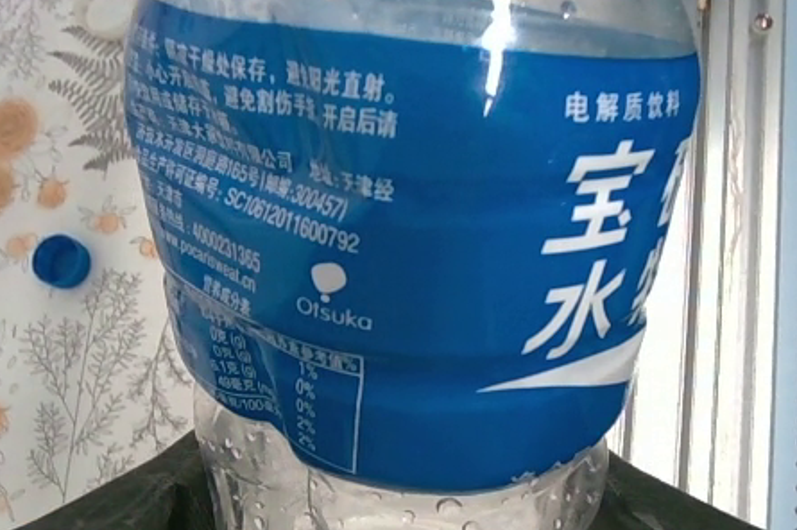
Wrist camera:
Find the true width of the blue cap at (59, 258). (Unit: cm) Roughly 3.3 cm
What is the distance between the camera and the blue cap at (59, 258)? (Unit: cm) Roughly 41.3 cm
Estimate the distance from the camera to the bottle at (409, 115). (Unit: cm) Roughly 5.6 cm
